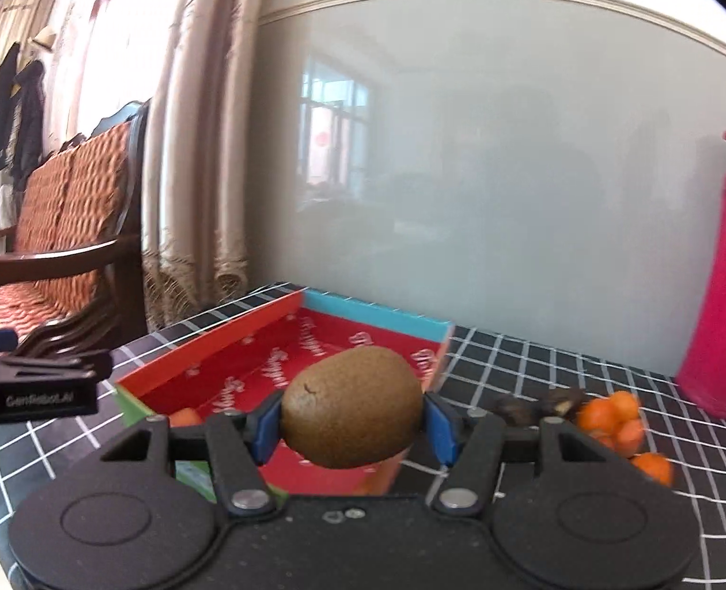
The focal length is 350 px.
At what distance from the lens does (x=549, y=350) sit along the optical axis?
0.421m

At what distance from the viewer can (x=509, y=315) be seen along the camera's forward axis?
1.599ft

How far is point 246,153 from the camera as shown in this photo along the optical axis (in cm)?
57.5

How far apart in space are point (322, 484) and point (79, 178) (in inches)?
41.75

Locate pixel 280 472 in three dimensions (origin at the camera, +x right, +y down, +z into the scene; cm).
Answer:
(-5.4, 11.5, 20.6)

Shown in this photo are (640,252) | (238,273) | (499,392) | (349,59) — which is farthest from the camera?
(238,273)

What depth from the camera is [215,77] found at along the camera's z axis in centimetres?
51.4

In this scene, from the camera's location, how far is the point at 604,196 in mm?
388

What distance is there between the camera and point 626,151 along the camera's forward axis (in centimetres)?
35.6

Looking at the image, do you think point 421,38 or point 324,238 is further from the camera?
point 324,238

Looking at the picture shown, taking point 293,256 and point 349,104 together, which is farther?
point 293,256

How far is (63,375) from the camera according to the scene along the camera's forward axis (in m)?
0.115

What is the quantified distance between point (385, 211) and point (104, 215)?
0.611 metres

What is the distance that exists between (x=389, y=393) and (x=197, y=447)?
0.063 m

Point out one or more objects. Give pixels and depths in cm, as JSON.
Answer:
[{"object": "brown kiwi", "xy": [351, 407], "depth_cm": 10.8}, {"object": "red-lined box", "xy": [222, 352], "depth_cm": 27.7}, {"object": "tabletop", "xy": [530, 367], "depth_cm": 37.8}]

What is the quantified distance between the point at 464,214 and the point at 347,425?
44.0 cm

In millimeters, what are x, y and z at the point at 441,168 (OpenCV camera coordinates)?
(115, -186, 487)

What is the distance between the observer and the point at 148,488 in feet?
0.164
